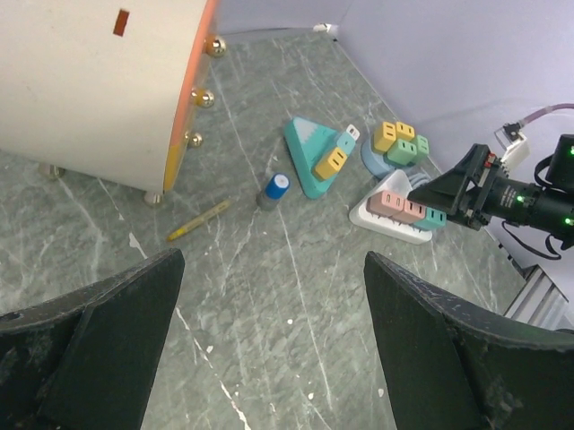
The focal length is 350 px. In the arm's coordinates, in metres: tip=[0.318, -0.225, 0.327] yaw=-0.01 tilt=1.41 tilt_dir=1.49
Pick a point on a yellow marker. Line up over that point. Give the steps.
Yellow marker: at (200, 219)
Where the gripper would land: (183, 358)
Gap right in the picture: about -0.006 m, after correcting for the viewing angle (in raw pixels, the point is right of the landing spot)
Gap up in the picture: about 0.176 m
Picture right, in the arm's axes = (cos(yaw), sin(yaw)) = (cos(-0.01), sin(-0.01)) = (1.000, -0.010)
Picture up, in the arm's axes = (-sin(yaw), cos(yaw)) = (0.010, 1.000)
Move = gap right * picture right + gap up * picture up = -0.006 * (1.000, -0.010) + 0.176 * (0.010, 1.000) = (-0.004, 0.176) m
Target = tip + move = (0.318, -0.225) + (-0.004, 0.176) = (0.314, -0.049) m
Length of the move = sqrt((-0.004)^2 + 0.176^2) = 0.176 m
Already lined up (within 0.02 m)? 0.176 >= 0.02, so no
